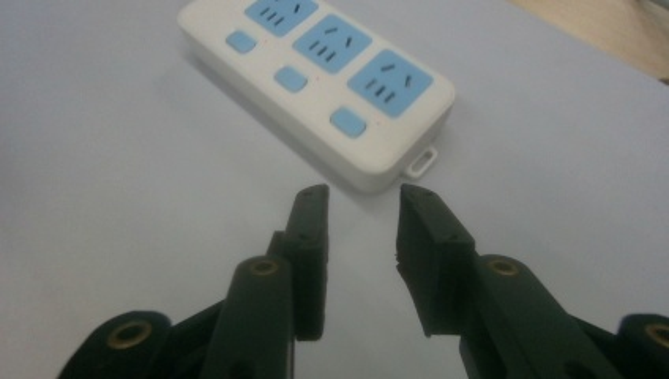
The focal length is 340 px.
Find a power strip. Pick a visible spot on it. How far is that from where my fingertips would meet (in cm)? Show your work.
Where the fingertips would meet: pixel (361, 209), depth ≈ 11.2 cm
Power strip: pixel (360, 103), depth ≈ 17.7 cm
Ahead = object depth - fingertip depth = 17.7 - 11.2 = 6.5 cm
Right of the fingertips ≈ 0.5 cm
Down from the fingertips ≈ -5.1 cm
Distance = √(ahead² + right² + down²) = √(6.5² + 0.5² + (-5.1)²) = 8.3 cm
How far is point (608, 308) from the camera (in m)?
0.163
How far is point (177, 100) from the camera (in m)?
0.220
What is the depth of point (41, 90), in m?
0.229
